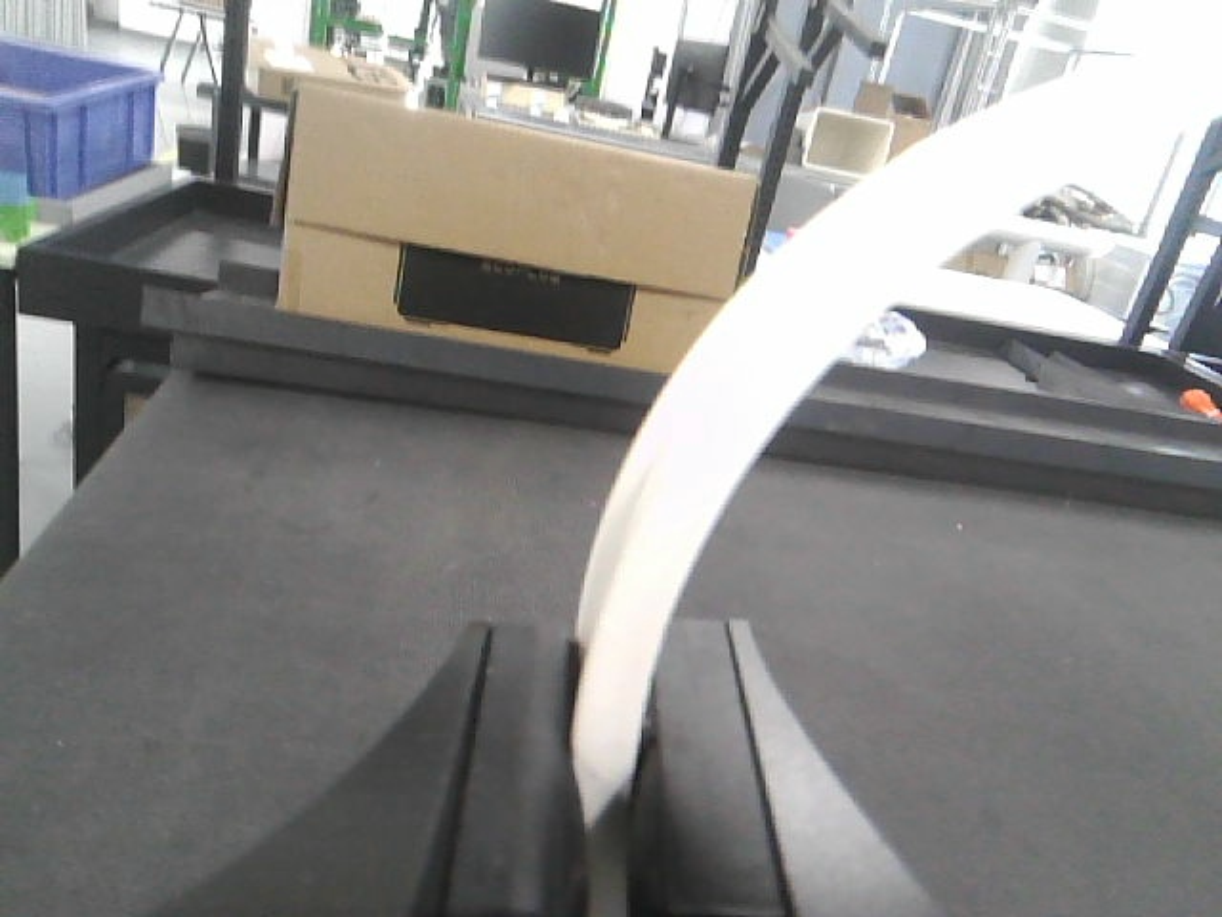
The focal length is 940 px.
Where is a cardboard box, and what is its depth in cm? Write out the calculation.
Location: (461, 228)
Opposite edges: (489, 343), (529, 131)
Size in pixels = sqrt((529 - 489)^2 + (343 - 131)^2) = 216 px
Real size ≈ 21.7 cm
Distance = focal length * real size / size in pixels = 940 * 21.7 / 216 = 94.4 cm
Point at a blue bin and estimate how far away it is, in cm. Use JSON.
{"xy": [79, 113], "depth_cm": 145.4}
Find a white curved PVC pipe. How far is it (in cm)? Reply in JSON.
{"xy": [787, 325], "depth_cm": 9.1}
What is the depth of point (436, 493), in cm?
82.3
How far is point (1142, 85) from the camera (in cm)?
9.3
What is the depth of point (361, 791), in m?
0.078
